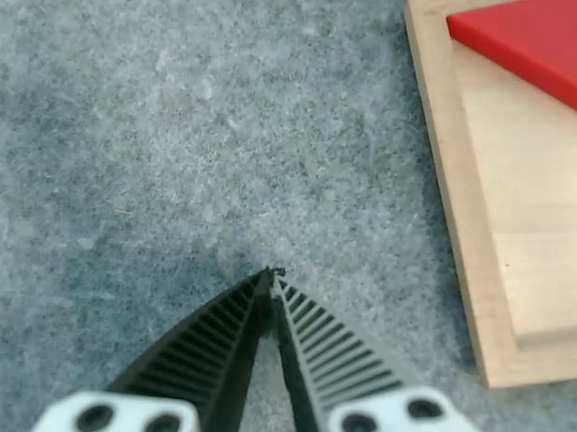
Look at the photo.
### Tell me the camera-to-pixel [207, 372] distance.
approximately 8 centimetres

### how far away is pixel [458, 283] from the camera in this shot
approximately 13 centimetres

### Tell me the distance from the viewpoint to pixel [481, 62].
approximately 13 centimetres

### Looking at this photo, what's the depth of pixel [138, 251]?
approximately 14 centimetres

